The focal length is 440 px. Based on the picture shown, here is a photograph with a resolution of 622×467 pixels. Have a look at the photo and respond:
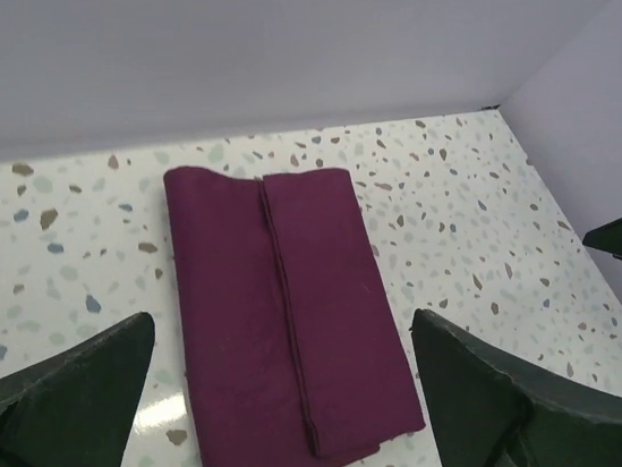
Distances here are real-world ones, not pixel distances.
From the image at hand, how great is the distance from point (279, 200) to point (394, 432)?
0.300 meters

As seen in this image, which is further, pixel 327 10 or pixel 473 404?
pixel 327 10

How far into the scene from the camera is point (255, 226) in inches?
20.71

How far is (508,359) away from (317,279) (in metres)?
0.427

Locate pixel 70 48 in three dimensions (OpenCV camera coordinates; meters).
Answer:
(-0.225, -0.173, 0.410)

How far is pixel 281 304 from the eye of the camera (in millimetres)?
494

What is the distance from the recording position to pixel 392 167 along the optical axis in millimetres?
703

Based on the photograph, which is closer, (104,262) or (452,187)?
(104,262)

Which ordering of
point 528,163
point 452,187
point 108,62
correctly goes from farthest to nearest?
point 528,163 > point 452,187 > point 108,62

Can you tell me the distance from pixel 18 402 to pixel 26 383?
10mm

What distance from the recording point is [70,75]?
436mm

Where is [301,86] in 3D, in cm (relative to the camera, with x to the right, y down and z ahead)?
(-1.2, -19.8, 59.9)

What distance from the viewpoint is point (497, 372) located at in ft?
0.293

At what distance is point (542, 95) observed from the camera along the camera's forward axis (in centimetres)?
84.6

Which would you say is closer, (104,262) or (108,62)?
(108,62)

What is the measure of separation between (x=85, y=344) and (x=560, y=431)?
4.11 inches

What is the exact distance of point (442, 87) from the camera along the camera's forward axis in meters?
0.756

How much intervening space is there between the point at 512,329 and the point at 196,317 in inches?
18.16

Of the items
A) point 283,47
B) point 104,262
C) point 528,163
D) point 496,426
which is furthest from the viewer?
point 528,163

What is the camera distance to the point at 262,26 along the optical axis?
480mm

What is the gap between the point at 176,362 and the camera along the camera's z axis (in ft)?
1.487

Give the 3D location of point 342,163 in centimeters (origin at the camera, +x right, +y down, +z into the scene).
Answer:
(4.7, -10.4, 66.7)

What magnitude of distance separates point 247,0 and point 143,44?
113 millimetres
